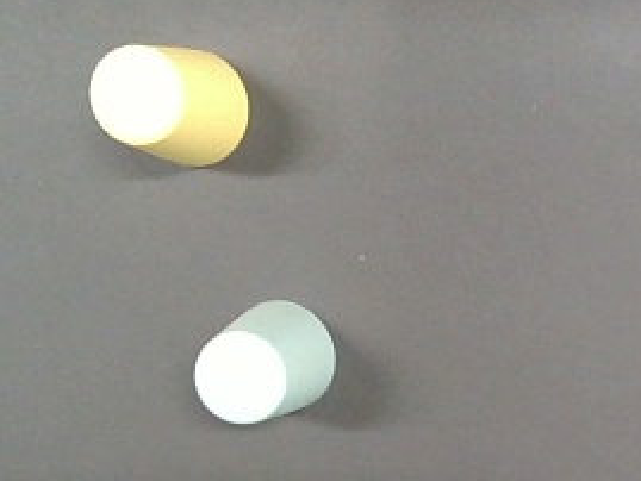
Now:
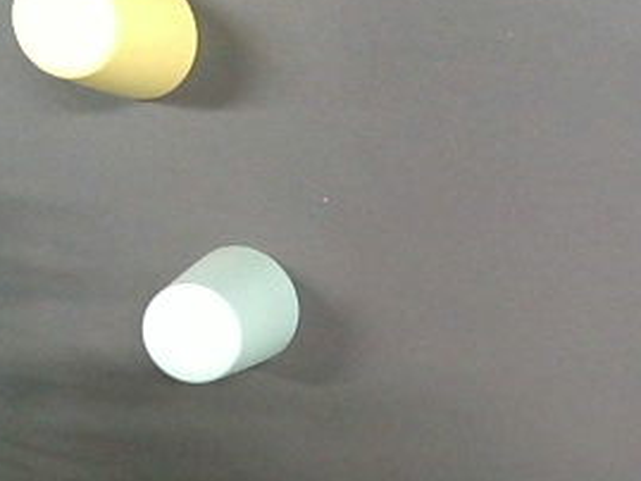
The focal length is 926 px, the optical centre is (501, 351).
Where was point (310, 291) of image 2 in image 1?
[346, 342]
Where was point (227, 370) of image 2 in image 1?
[272, 412]
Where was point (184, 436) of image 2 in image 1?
[224, 479]
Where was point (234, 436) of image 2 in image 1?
[272, 479]
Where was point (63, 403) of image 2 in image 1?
[111, 447]
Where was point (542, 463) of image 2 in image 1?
out of view
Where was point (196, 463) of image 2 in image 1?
out of view
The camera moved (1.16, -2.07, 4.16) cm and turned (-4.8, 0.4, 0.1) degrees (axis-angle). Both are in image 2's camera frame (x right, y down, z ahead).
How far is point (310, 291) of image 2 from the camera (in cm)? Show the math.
Same point in image 1: (346, 342)
Lens distortion: small
With the camera's turn undone = (346, 342) rotated by (4.8, -0.4, -0.1) degrees = (339, 264)
Shift in x = 339 - 310 = 29 px
Pixels from centre = 339 - 501 = -162 px
Depth = (focal length * move right - pixels from centre * move ahead) / shift = (926 * 1.16 - (-162) * 4.16) / 29 = (1074.16 - (-673.92)) / 29 = 1748.08 / 29 = 60.3 cm
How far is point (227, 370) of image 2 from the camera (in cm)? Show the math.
Same point in image 1: (272, 412)
Lens distortion: small
With the camera's turn undone = (272, 412) rotated by (4.8, -0.4, -0.1) degrees = (266, 335)
Shift in x = 266 - 227 = 39 px
Pixels from centre = 266 - 501 = -235 px
Depth = (focal length * move right - pixels from centre * move ahead) / shift = (926 * 1.16 - (-235) * 4.16) / 39 = (1074.16 - (-977.6)) / 39 = 2051.76 / 39 = 52.6 cm
